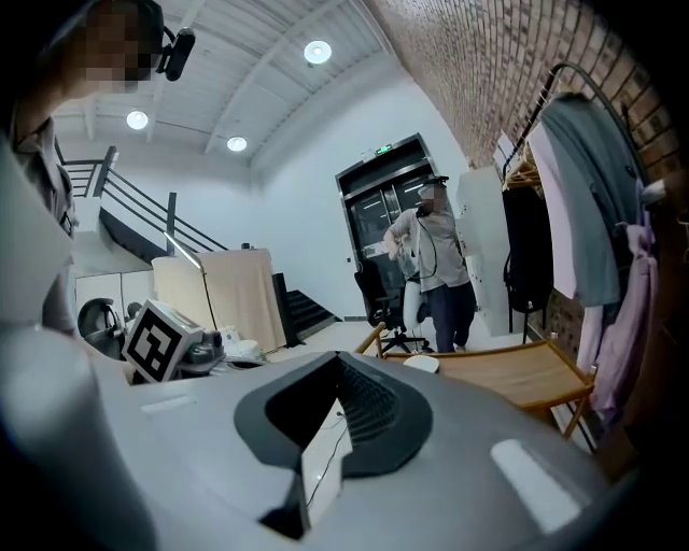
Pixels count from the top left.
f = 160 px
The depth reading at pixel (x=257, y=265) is 2.59 m.
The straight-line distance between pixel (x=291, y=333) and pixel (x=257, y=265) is 1.30 m.
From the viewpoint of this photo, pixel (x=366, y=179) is 3.02 m away.
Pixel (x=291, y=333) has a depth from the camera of 2.67 m.
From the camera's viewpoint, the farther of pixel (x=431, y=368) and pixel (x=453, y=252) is pixel (x=453, y=252).
